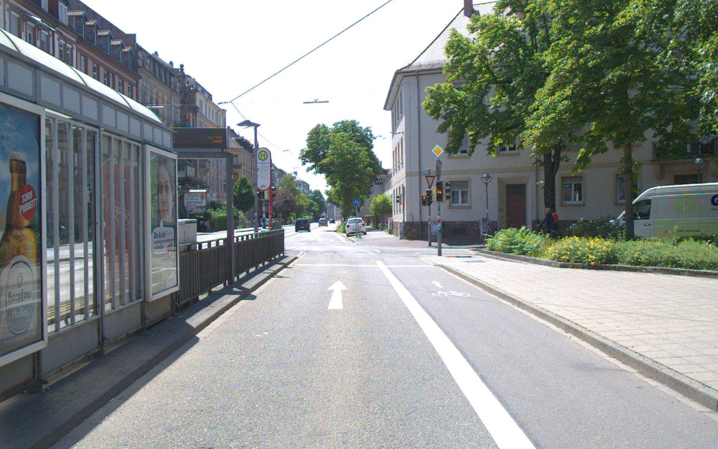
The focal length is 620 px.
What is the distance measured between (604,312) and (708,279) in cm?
433

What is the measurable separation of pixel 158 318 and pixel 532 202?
104 feet

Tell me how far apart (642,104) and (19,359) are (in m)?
18.6

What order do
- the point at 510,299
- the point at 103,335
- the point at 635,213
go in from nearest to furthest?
the point at 103,335
the point at 510,299
the point at 635,213

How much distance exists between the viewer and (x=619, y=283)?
1249 cm

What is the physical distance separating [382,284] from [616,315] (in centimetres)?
669

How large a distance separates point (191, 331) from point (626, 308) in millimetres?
6523

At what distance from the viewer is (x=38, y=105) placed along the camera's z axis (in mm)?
5022

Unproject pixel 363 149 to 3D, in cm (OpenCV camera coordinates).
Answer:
(55, -811, 7002)

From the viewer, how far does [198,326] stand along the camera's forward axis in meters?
8.61

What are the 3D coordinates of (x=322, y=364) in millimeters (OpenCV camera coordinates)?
(-401, 1462, 6799)

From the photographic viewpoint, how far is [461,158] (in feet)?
127

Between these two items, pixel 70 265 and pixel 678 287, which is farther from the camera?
pixel 678 287

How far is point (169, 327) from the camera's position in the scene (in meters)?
8.47

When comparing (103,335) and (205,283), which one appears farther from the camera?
(205,283)

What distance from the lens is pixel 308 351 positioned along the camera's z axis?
287 inches

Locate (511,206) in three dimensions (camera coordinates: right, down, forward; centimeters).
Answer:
(942, -104, 3826)

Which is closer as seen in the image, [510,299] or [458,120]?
[510,299]

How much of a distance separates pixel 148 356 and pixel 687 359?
5676mm

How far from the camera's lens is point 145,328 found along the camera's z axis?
761cm

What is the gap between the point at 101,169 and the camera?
6311 mm

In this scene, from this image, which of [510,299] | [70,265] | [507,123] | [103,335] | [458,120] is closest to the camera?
[70,265]

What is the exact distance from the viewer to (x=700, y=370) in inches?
235
